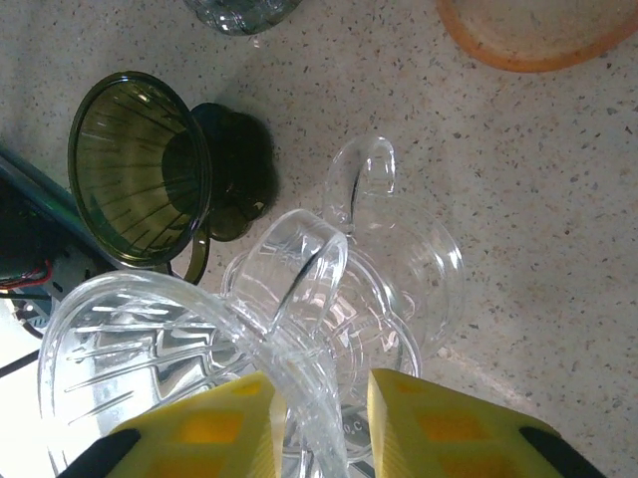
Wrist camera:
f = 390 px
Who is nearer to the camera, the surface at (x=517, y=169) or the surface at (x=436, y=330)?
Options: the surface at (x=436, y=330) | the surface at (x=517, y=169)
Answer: the surface at (x=517, y=169)
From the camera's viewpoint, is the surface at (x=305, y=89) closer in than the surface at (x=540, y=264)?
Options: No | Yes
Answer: No
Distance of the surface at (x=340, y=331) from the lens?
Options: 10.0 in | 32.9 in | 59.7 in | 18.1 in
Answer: 10.0 in
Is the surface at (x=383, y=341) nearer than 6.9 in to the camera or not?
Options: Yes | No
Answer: No
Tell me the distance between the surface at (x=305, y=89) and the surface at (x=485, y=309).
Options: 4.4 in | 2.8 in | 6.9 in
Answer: 6.9 in
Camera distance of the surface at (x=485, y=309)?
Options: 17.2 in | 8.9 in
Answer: 8.9 in
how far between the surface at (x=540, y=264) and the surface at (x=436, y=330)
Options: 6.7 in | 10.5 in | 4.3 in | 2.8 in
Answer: 2.8 in
